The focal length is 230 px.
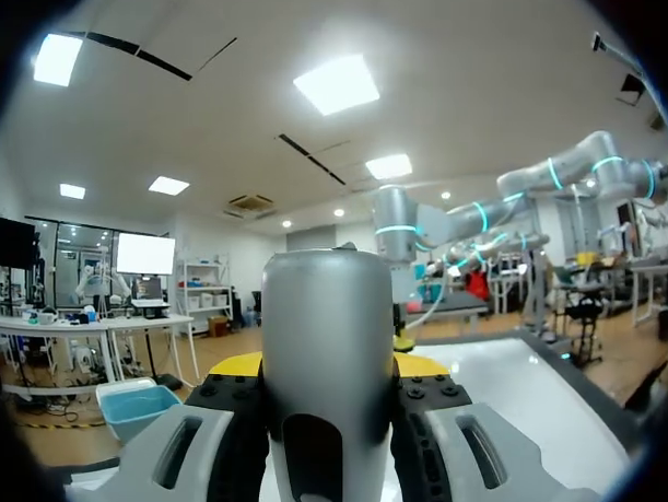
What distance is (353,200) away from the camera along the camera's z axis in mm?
4518

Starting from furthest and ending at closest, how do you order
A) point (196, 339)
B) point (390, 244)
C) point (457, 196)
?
point (457, 196) → point (196, 339) → point (390, 244)

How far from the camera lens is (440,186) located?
383.9 cm

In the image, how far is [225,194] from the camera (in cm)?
370.0

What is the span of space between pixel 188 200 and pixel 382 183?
3.578 metres

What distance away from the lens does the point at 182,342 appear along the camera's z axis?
3.257 m

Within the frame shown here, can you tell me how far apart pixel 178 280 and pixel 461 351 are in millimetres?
4978

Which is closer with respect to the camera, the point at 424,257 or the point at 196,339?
the point at 196,339

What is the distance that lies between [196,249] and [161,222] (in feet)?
4.287

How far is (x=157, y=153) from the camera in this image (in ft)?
6.928

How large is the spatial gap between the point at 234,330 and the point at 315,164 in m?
3.803

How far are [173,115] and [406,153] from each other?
2902 mm

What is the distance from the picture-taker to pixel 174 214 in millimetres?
4167

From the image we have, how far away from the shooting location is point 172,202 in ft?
11.836

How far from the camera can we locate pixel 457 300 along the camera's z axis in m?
1.782

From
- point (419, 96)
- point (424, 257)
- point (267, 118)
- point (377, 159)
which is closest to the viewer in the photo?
point (419, 96)

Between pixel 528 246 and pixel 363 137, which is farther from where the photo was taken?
pixel 363 137

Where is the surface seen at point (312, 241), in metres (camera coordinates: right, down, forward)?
(-0.581, -0.262, 6.149)

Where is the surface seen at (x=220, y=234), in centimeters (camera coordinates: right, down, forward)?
(-267.8, -39.6, 499.7)

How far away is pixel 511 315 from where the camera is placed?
3.362 m

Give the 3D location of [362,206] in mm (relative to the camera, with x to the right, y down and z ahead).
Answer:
(599, -947, 4807)

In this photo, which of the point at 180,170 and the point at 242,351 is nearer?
the point at 180,170

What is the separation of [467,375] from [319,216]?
5002 millimetres
